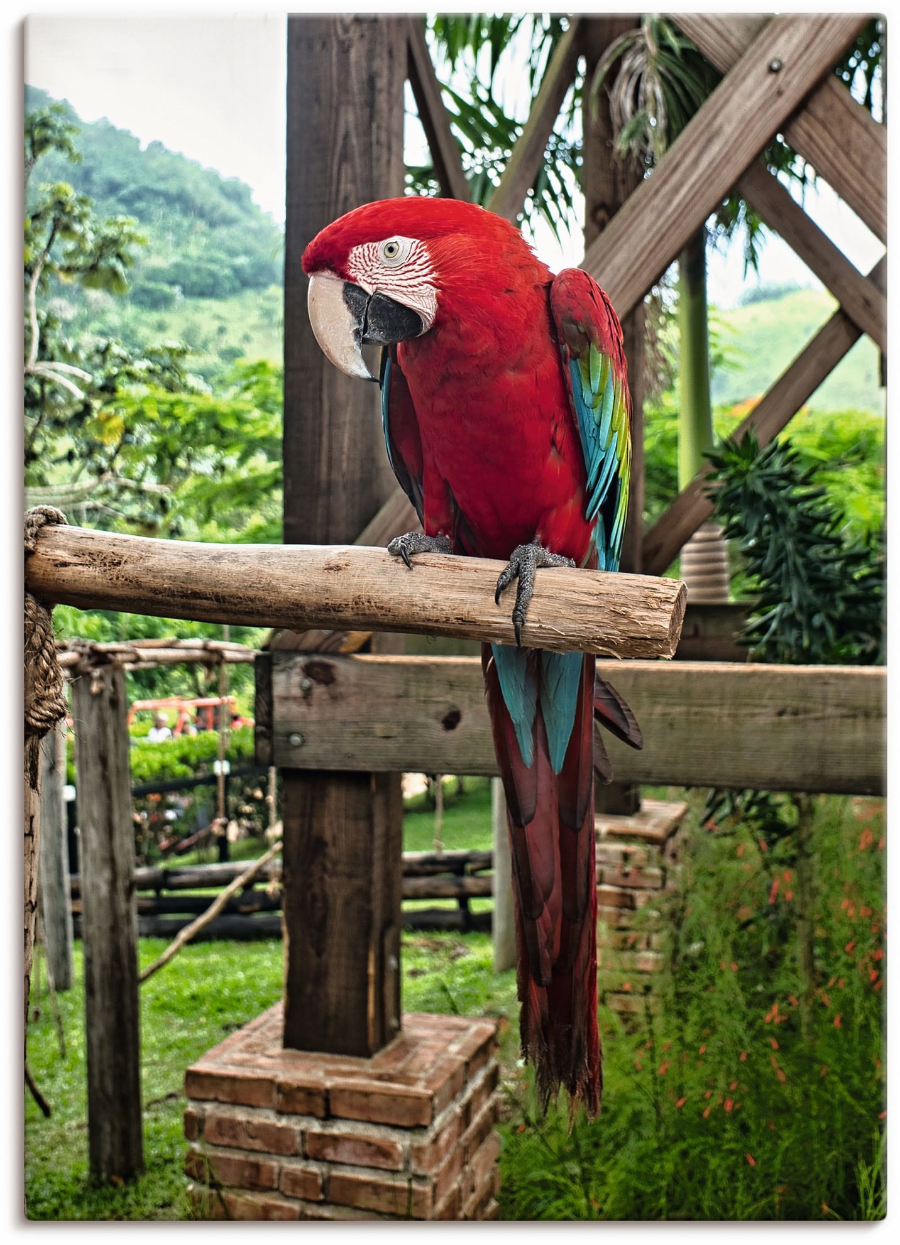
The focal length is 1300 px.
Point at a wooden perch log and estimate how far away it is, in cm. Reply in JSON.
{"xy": [355, 590], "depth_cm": 109.9}
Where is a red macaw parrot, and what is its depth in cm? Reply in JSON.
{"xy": [514, 503], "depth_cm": 114.7}
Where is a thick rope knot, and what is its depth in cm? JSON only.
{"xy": [40, 655], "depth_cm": 118.0}
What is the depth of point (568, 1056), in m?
1.192
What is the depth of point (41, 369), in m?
1.575
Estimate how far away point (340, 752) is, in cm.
151.1
